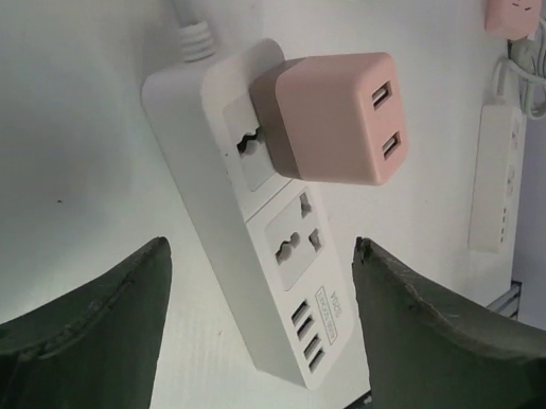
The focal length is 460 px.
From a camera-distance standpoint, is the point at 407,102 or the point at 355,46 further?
the point at 407,102

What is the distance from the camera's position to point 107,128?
6.05 inches

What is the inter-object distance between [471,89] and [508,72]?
130 mm

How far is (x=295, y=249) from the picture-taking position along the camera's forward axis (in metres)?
0.193

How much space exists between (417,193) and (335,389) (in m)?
0.167

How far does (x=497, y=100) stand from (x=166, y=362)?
0.468 meters

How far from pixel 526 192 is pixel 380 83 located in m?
0.686

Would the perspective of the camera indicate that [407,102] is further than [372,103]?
Yes

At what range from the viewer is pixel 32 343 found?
6.7cm

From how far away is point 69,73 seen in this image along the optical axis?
141mm

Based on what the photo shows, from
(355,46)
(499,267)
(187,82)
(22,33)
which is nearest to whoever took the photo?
(22,33)

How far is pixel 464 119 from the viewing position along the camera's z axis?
1.469 feet

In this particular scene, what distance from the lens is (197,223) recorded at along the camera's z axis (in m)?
0.186

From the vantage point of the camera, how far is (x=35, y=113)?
0.134 meters

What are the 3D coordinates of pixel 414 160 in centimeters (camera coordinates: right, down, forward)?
(11.1, -3.5, 35.9)

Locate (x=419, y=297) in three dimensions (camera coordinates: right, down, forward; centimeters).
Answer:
(3.0, 1.9, 9.4)

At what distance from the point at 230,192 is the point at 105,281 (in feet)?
0.218

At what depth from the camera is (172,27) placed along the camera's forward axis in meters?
0.169

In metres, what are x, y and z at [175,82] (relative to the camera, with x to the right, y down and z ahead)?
(-0.033, -0.042, 0.153)

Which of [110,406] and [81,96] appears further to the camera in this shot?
[81,96]

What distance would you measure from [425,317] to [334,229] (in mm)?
191

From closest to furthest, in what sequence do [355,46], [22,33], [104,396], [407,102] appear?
[104,396]
[22,33]
[355,46]
[407,102]

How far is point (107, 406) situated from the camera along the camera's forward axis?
3.54 inches
